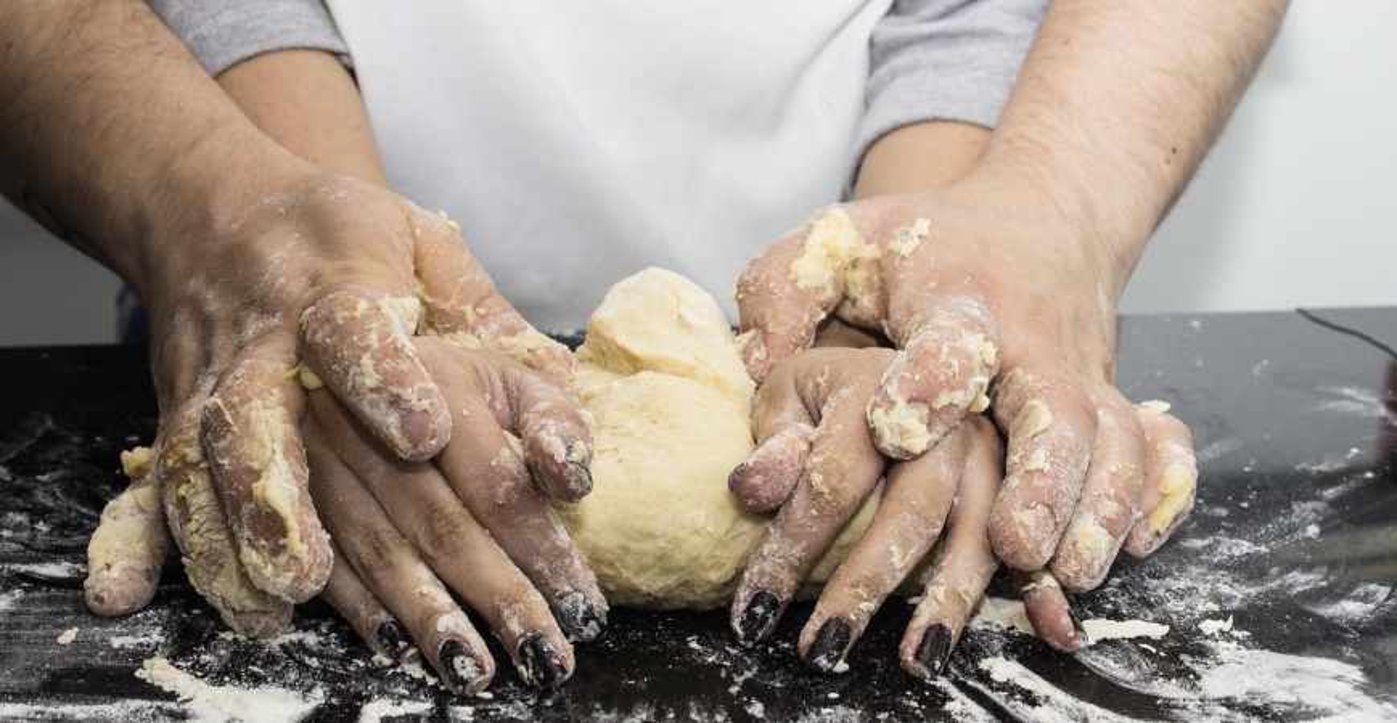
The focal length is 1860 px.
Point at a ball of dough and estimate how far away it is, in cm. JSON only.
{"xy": [672, 452], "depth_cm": 82.3}
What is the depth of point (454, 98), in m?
1.095
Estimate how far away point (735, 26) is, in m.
1.107
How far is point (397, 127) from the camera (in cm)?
109.4
